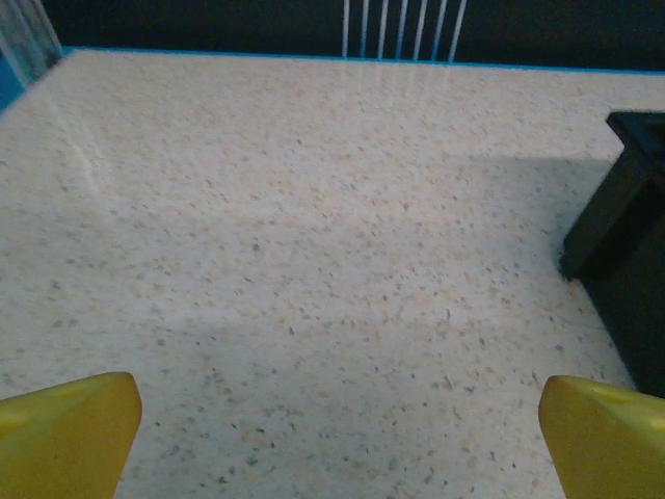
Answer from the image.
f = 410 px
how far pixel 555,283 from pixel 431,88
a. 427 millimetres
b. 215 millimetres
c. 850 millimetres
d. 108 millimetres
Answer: b
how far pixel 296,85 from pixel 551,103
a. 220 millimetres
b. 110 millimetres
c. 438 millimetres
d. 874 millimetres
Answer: a
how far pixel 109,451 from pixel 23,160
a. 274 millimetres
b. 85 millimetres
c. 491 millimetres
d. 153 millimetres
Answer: a
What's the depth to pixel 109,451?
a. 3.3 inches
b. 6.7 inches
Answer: a
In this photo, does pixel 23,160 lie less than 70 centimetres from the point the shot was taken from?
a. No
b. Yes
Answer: b
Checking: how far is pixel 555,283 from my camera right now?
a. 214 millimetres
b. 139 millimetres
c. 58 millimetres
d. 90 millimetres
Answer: a
